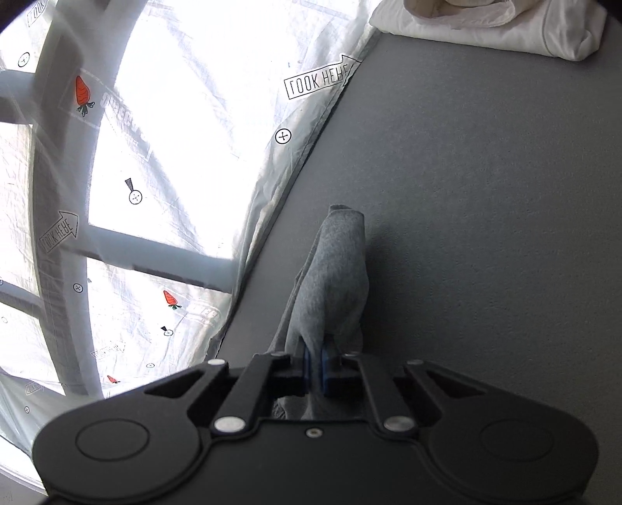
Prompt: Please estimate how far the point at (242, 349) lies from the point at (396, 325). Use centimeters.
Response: Around 38.6 cm.

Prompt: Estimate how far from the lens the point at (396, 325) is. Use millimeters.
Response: Around 204 mm.

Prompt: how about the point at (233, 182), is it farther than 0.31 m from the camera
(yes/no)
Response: Yes.

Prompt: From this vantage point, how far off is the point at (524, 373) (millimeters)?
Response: Around 112 mm.

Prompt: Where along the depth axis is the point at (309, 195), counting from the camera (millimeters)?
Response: Around 412 mm.

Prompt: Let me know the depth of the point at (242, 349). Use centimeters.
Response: Around 51.7 cm.

